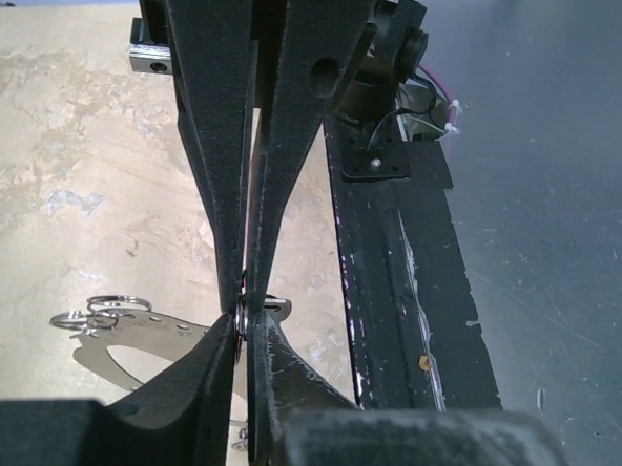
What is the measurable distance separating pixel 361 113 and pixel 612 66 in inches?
13.88

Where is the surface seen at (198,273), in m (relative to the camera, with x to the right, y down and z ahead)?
(-0.105, 0.037, 0.411)

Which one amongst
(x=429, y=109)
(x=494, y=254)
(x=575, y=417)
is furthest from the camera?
(x=429, y=109)

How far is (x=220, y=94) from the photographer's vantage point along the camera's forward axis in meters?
0.109

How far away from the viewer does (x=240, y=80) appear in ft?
0.353

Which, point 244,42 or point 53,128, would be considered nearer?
point 244,42

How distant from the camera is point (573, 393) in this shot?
37.1 cm

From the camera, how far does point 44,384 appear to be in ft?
1.134

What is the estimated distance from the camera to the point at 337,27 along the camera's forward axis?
0.104 meters

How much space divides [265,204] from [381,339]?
0.948 feet

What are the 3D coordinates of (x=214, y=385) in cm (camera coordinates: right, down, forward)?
(-1.9, 3.0, 8.7)

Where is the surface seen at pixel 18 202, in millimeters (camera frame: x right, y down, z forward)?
(-301, -32, 437)

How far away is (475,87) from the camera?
22.08 inches

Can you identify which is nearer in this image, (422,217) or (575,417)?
(575,417)

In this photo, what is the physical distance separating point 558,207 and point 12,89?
631mm

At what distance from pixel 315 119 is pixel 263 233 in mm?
35

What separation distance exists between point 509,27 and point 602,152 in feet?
0.743

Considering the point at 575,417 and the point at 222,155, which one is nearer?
the point at 222,155

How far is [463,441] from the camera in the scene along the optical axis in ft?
0.109

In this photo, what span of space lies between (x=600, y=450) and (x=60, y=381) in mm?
423

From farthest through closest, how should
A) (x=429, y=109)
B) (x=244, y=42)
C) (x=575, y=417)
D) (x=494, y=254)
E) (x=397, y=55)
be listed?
(x=429, y=109) → (x=494, y=254) → (x=397, y=55) → (x=575, y=417) → (x=244, y=42)

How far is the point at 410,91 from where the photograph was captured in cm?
51.9

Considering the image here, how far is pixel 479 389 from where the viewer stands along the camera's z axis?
36.7 cm
